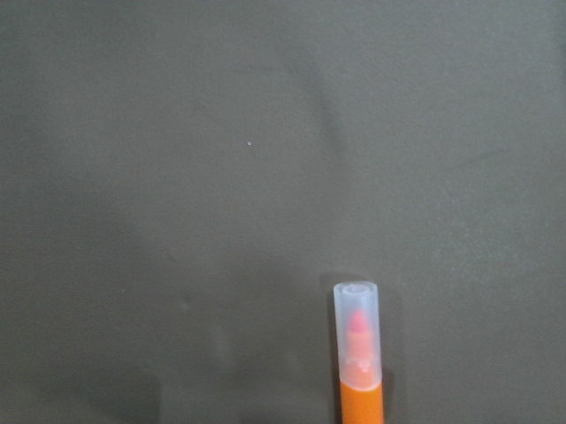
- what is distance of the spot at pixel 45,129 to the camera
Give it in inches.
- 5.5 in
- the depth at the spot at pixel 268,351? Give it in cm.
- 15.7 cm
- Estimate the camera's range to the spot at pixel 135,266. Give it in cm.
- 14.9 cm
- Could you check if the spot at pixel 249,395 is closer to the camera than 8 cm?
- nope
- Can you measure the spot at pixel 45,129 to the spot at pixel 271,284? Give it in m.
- 0.095 m
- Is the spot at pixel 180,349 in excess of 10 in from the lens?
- nope
